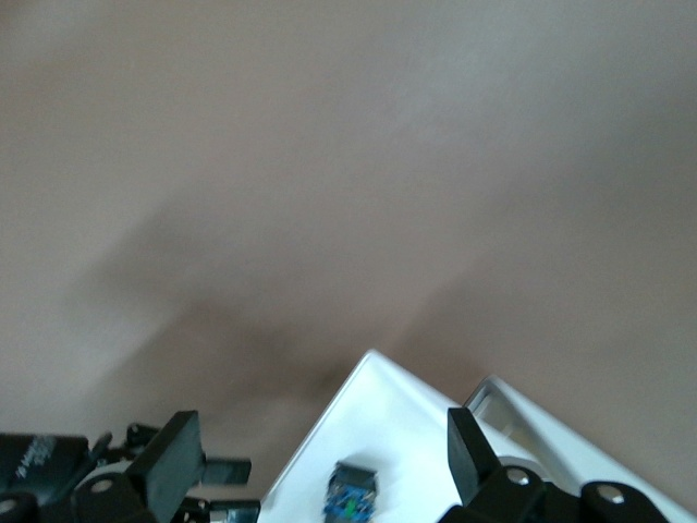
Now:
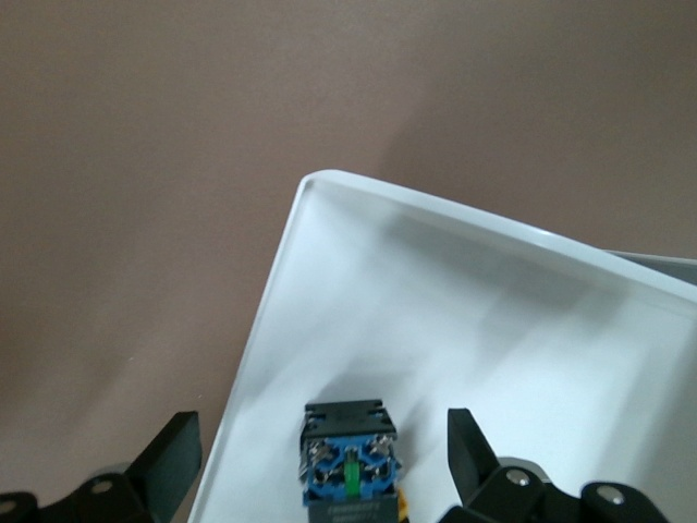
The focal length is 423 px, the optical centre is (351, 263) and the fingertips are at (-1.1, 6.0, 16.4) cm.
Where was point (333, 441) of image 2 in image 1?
[347, 486]
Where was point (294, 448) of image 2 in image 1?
[324, 483]
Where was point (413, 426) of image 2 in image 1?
[393, 489]
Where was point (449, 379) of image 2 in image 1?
[410, 473]
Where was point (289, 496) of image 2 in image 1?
[315, 507]
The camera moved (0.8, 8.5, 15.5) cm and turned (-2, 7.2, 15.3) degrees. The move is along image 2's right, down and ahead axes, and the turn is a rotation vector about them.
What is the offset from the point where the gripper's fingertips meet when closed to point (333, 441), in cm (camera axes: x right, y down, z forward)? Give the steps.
In image 1: (347, 486)
Lens distortion: small, but the shift is too small to rely on once the turn is undone
Depth by eye ~ 13.6 cm
Right of the camera = (x - centre x) * depth / focal length = (333 - 351) * 13.6 / 423 = -0.6 cm
Down from the camera = (y - centre y) * depth / focal length = (441 - 263) * 13.6 / 423 = 5.7 cm
Offset = (right, down, depth) - fingertips = (-0.6, 5.7, 13.6) - (-1.1, 6.0, 16.4) = (0.5, -0.3, -2.8) cm
Between the fingers? maybe
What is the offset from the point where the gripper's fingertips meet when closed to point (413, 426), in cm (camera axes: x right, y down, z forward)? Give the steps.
In image 1: (393, 489)
Lens distortion: small, but the shift is too small to rely on once the turn is undone
Depth by eye ~ 18.2 cm
Right of the camera = (x - centre x) * depth / focal length = (413 - 351) * 18.2 / 423 = 2.7 cm
Down from the camera = (y - centre y) * depth / focal length = (426 - 263) * 18.2 / 423 = 7.0 cm
Offset = (right, down, depth) - fingertips = (2.7, 7.0, 18.2) - (-1.1, 6.0, 16.4) = (3.8, 1.0, 1.8) cm
Between the fingers? no
